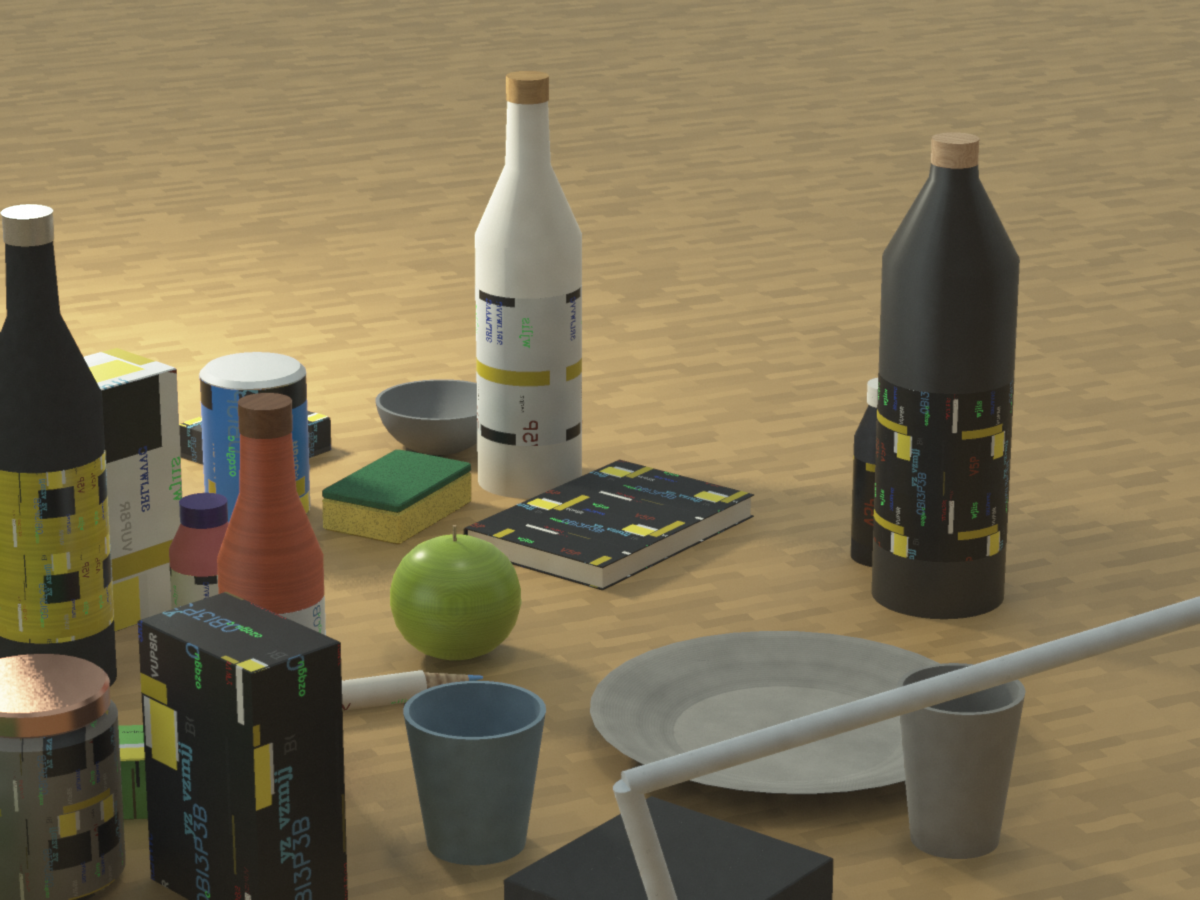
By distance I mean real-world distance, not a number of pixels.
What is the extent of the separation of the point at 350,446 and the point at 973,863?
79.0cm

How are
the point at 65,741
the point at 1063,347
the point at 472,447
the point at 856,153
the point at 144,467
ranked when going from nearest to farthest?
the point at 65,741 → the point at 144,467 → the point at 472,447 → the point at 1063,347 → the point at 856,153

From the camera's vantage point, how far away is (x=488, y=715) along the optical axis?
1.793 meters

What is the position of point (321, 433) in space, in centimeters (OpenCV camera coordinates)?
(-20.7, -1.2, 238.5)

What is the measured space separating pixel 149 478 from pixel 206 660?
425 millimetres

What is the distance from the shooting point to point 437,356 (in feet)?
8.578

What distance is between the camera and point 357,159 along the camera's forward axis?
126.87 inches

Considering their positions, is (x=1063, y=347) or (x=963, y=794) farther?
(x=1063, y=347)

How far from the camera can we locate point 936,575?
2080mm

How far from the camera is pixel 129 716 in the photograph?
6.375 ft

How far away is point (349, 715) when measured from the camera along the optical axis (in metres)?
1.945

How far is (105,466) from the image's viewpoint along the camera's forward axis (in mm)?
1952

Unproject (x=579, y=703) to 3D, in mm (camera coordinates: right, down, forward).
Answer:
(-13, 155, 1962)

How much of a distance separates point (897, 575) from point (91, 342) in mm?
847

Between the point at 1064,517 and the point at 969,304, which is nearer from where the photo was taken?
the point at 969,304

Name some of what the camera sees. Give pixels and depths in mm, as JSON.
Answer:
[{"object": "cup", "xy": [475, 767], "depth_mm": 1728}]

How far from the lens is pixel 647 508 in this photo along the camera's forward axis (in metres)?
2.234

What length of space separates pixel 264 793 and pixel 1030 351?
1.140 m
